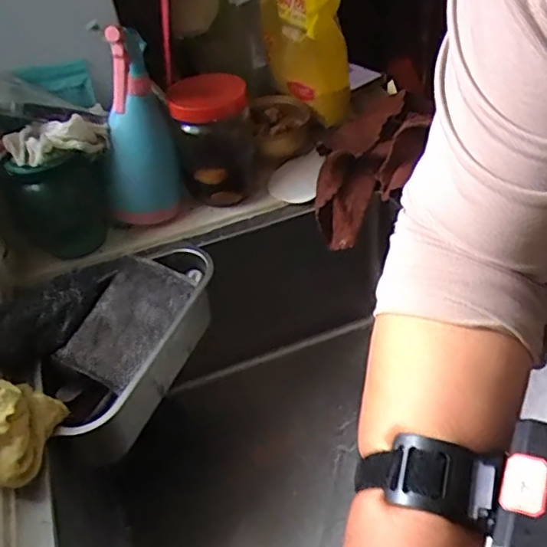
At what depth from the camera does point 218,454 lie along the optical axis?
2.351 feet

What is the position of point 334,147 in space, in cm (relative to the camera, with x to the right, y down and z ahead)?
(6.8, -14.1, 64.0)

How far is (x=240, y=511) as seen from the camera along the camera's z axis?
0.710m

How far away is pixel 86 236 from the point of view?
59.4 centimetres

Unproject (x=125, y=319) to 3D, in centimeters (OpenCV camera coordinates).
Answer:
(-13.6, 4.2, 52.4)

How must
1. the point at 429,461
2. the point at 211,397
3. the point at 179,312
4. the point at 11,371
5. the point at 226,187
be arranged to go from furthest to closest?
the point at 211,397 > the point at 226,187 > the point at 179,312 > the point at 11,371 > the point at 429,461

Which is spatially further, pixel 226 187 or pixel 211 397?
pixel 211 397

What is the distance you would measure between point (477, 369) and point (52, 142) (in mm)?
421

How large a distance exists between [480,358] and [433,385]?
0.030m

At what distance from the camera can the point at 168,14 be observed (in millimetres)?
606

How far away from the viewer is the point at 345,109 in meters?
0.722

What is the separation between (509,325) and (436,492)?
0.100 metres

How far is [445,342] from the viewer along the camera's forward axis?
30.8 centimetres

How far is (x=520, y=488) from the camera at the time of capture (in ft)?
0.893

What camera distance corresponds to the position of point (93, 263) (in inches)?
23.47

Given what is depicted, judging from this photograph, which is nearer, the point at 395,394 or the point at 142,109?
the point at 395,394

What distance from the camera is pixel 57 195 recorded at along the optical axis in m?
0.551

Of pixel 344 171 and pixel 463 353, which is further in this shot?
pixel 344 171

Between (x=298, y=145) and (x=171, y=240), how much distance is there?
0.662 feet

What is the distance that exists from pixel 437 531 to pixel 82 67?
530 millimetres

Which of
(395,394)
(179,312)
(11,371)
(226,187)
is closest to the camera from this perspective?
(395,394)

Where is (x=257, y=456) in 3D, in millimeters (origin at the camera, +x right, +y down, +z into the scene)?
(-21, 234, 731)

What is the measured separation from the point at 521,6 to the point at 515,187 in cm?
8.6
